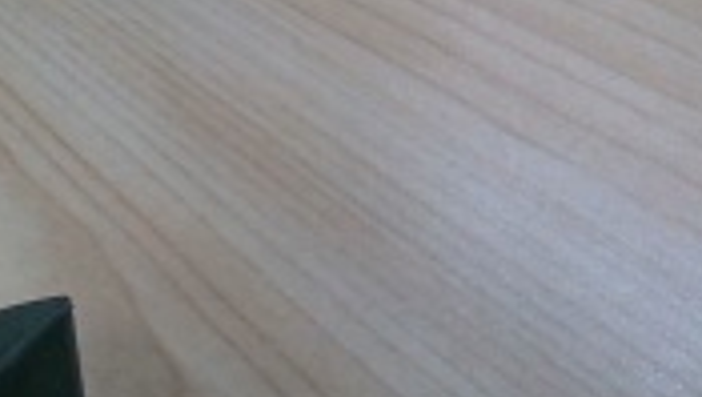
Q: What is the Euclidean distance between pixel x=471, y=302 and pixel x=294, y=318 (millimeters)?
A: about 27 mm
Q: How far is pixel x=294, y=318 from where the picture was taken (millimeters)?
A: about 132 mm
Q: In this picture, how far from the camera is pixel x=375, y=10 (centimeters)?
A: about 16.3 cm
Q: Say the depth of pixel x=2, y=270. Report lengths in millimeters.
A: about 140 mm
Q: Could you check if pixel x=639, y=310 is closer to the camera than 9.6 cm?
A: no
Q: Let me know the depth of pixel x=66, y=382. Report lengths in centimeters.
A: about 8.9 cm
